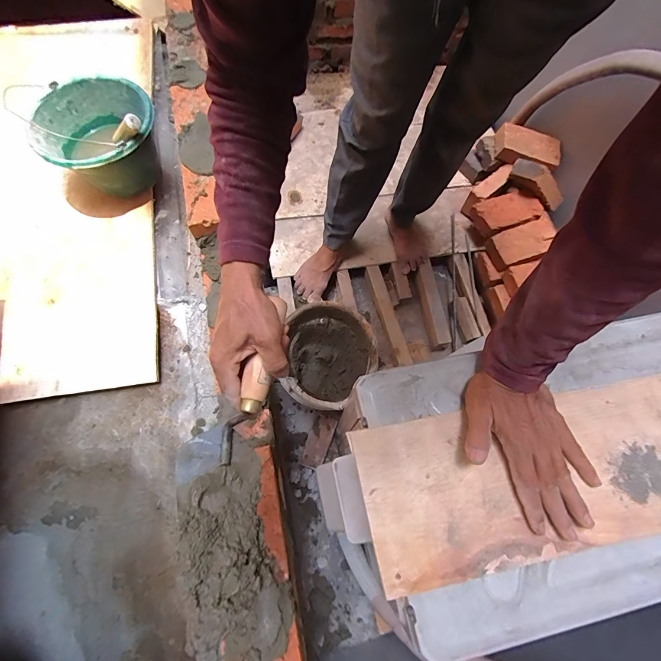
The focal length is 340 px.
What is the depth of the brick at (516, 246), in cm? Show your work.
Endpoints: (489, 258), (556, 230)
Physical size ≈ 20.9 cm
Size in the image = √((556 − 489)² + (258 − 230)²) = 73 px
Depth = focal length × physical size ÷ size in the image = 340 × 20.9 ÷ 73 = 97.3 cm
